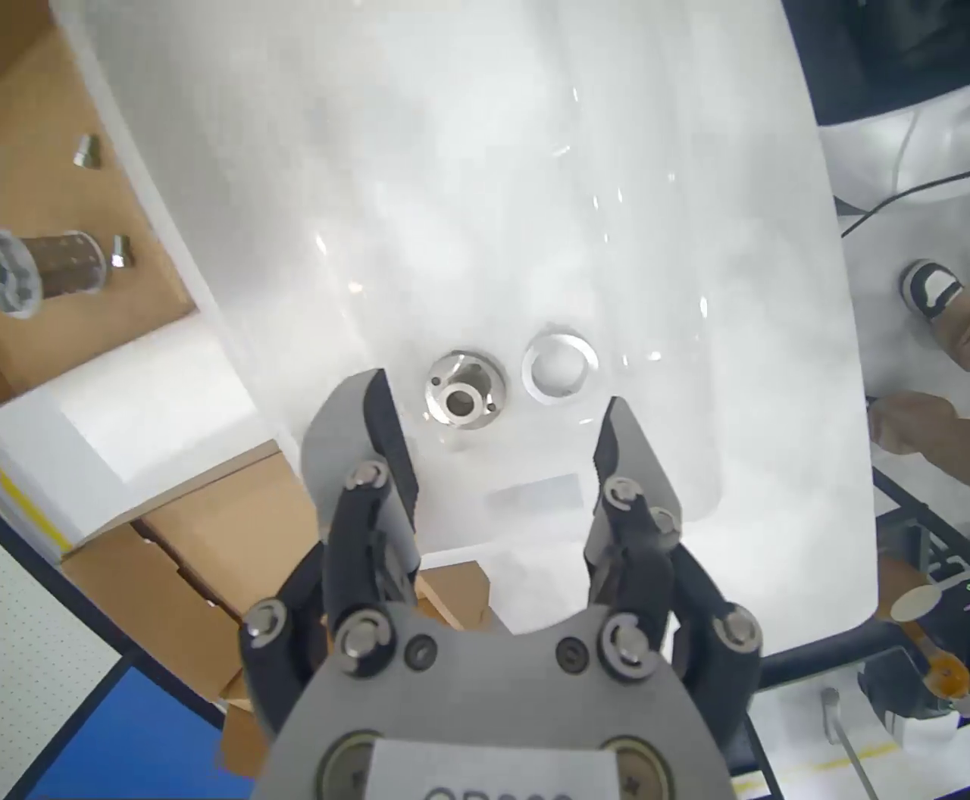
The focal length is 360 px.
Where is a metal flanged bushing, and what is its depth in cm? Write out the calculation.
Pixel: (463, 387)
Opposite edges: (426, 384), (505, 396)
Span in pixels = sqrt((505 - 426)^2 + (396 - 384)^2) = 80 px
Real span ≈ 5.5 cm
Depth = focal length * real span / span in pixels = 360 * 5.5 / 80 = 24.8 cm
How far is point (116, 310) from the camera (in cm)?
24.9
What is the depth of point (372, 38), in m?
0.182
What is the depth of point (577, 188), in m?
0.203
